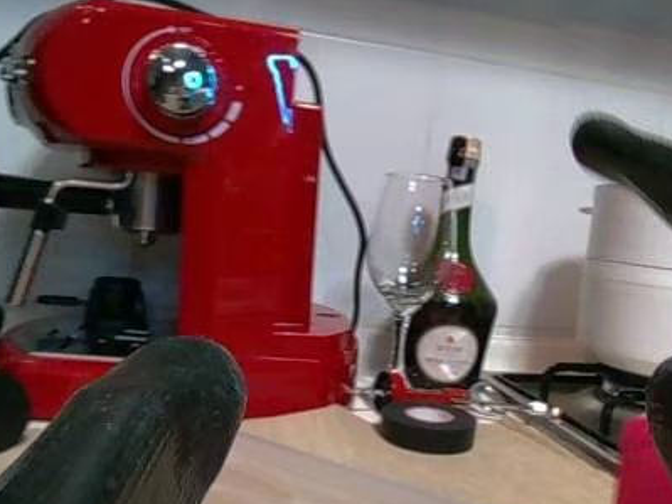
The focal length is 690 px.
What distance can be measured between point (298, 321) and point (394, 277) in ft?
0.423

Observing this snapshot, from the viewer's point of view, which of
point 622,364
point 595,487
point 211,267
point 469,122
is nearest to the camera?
point 595,487

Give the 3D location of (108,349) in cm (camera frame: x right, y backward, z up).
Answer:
(-17.5, -53.9, -7.7)

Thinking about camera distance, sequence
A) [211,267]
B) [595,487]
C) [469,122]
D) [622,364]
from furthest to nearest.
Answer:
[469,122] → [622,364] → [211,267] → [595,487]

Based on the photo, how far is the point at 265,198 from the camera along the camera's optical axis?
19.93 inches

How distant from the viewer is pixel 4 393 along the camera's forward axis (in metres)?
0.417

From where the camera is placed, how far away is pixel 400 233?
63.5 centimetres

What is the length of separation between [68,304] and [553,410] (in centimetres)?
43.8

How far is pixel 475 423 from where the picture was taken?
1.646ft

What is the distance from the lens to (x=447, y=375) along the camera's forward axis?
641mm

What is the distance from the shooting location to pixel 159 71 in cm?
47.6

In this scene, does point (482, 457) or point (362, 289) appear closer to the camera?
point (482, 457)

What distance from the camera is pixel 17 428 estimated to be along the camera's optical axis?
0.421m

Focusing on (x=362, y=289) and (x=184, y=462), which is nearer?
(x=184, y=462)

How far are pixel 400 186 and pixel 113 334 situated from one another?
27.6 cm

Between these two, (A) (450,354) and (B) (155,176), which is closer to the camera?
(B) (155,176)

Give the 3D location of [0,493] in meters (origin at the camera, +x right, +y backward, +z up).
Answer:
(-0.030, -0.061, -0.021)

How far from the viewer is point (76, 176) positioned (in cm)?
67.9

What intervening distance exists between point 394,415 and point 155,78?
291 mm

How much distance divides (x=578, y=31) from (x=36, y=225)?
62.4 centimetres

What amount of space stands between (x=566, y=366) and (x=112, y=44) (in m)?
0.476

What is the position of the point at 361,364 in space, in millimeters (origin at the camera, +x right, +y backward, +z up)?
(26, -668, -112)

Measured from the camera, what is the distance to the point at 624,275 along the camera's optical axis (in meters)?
0.599
